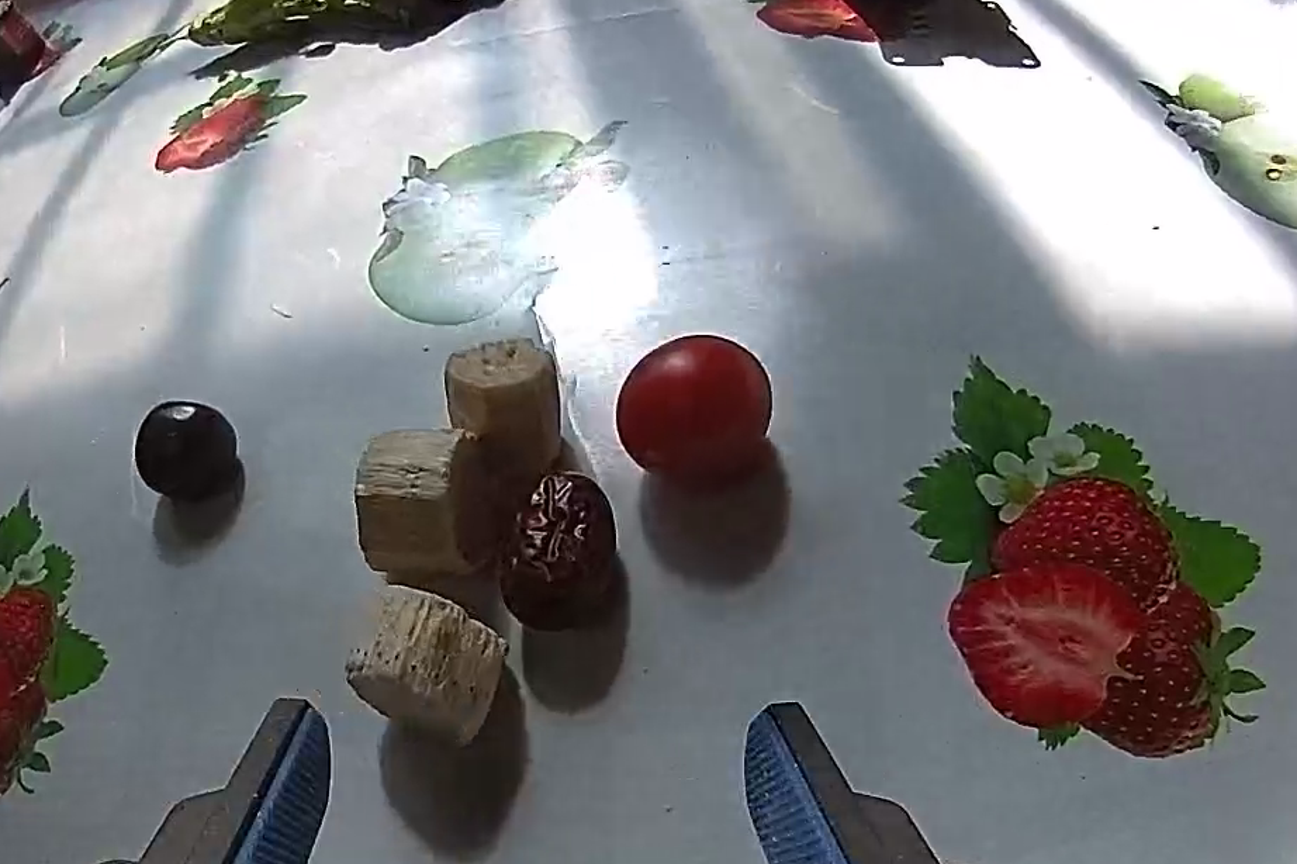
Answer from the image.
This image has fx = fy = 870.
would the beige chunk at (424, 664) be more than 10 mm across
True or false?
true
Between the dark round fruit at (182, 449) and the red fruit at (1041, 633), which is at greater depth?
the dark round fruit
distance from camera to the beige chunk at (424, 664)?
143 mm
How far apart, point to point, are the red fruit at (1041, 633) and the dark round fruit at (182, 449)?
195 mm
